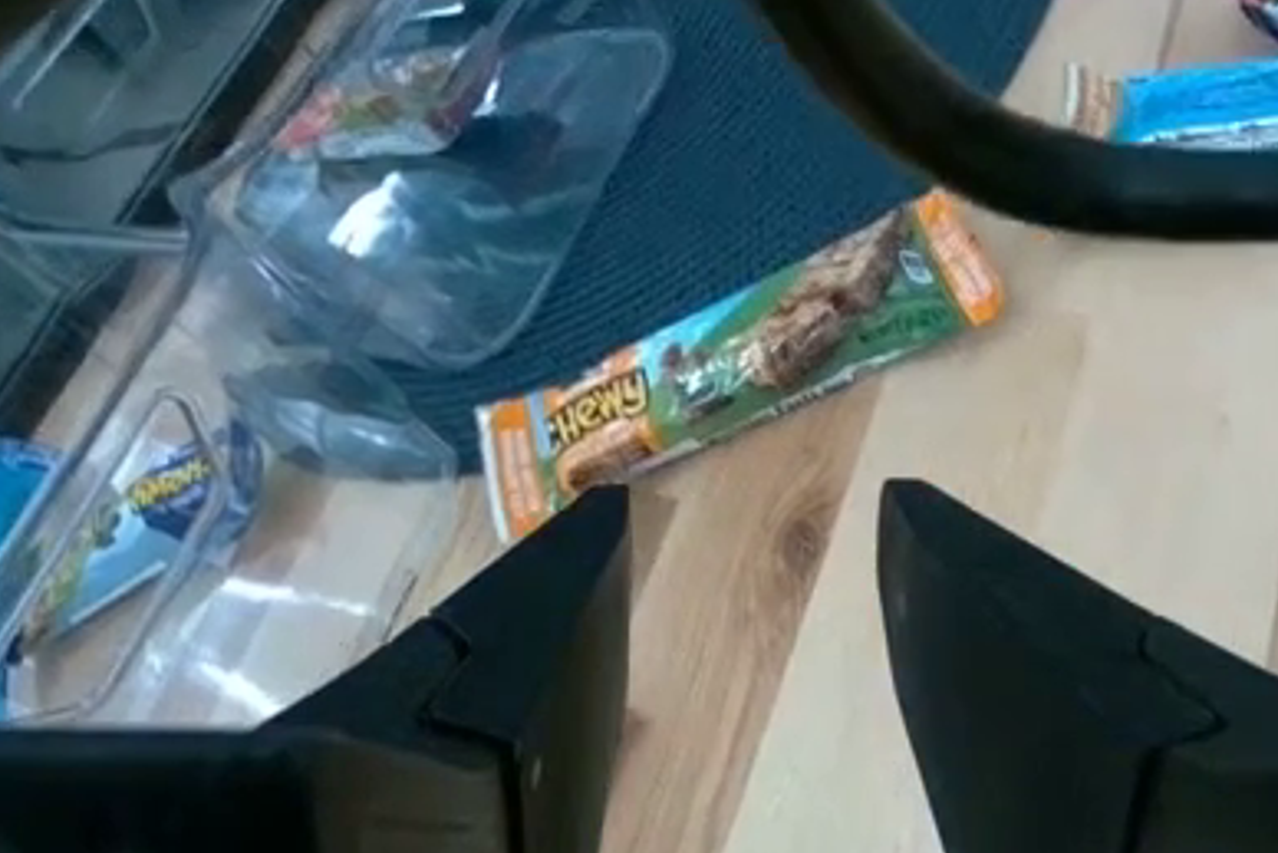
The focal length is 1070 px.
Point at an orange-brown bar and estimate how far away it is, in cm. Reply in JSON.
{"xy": [736, 357], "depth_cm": 26.1}
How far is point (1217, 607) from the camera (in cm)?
18.9
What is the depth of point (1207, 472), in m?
0.20
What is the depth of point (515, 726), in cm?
6.0
